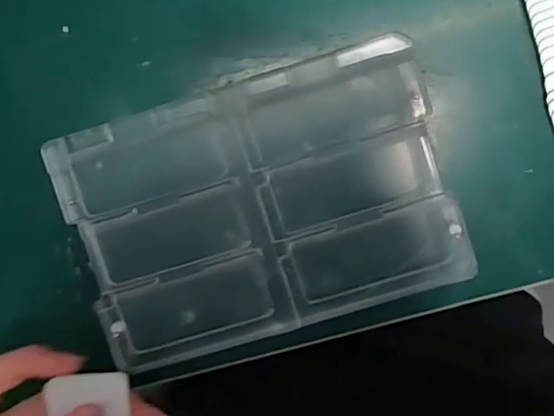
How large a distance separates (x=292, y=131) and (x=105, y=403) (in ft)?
0.533

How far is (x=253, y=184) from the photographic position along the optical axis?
286 millimetres

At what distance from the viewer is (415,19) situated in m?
0.273

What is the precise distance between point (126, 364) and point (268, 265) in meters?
0.098

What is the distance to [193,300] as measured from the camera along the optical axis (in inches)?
12.29

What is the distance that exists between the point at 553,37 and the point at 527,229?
0.105 metres

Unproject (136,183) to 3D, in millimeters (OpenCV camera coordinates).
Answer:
(-73, -14, 293)

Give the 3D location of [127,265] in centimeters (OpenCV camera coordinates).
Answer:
(-7.9, 2.9, 30.6)

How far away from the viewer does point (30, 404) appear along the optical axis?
29.4 cm

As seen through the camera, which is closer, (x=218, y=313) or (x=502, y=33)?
(x=502, y=33)

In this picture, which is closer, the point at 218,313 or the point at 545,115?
the point at 545,115

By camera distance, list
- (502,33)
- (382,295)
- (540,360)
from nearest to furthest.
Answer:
(502,33), (382,295), (540,360)

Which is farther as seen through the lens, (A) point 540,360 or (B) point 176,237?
(A) point 540,360

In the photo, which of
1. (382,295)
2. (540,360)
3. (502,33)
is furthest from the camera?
(540,360)

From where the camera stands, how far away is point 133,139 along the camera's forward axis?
289 millimetres

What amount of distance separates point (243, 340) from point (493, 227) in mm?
152

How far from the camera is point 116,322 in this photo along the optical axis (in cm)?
31.2

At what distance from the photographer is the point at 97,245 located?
0.304 metres

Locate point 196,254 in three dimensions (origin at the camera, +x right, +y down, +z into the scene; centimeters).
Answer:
(-4.2, 2.4, 30.2)

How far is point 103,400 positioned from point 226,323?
69 mm

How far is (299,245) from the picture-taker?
0.292 metres

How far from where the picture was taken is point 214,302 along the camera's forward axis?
0.313 meters

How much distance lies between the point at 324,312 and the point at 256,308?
0.038 meters
